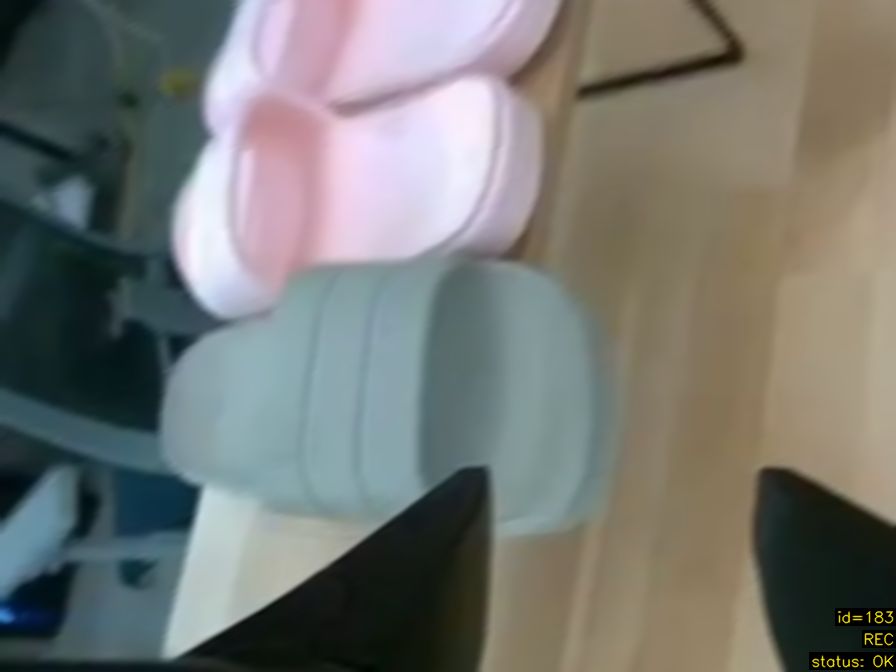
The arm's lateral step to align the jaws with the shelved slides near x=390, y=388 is 6.0 centimetres left.
